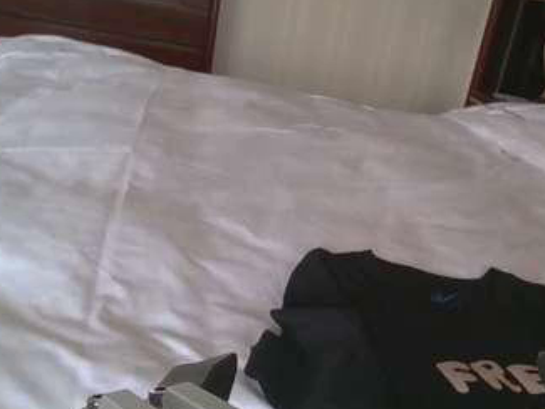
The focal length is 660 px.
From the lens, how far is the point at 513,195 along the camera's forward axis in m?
1.16

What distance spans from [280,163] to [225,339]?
52.5 cm

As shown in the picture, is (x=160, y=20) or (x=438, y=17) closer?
(x=160, y=20)

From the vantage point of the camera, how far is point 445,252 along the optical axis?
0.85 meters

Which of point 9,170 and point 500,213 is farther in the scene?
point 500,213

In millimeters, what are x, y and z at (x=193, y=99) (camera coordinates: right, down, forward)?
(-154, -209, 1359)

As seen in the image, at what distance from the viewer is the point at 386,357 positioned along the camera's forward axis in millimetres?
557

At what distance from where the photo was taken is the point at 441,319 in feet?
2.12

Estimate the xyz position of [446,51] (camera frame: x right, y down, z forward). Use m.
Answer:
(1.031, -0.906, 3.824)

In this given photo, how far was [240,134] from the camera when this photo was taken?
1.18 metres

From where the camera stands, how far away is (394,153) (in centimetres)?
125.4

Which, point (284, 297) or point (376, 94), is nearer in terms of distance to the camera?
point (284, 297)

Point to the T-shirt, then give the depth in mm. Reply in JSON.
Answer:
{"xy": [384, 326], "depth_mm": 613}

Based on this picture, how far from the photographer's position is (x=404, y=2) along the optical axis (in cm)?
369.6

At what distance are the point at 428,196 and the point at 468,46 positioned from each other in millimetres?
3089

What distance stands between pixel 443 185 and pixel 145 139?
486 millimetres

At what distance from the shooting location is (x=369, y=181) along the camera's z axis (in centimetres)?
105.8

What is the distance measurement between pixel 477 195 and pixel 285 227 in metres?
0.43
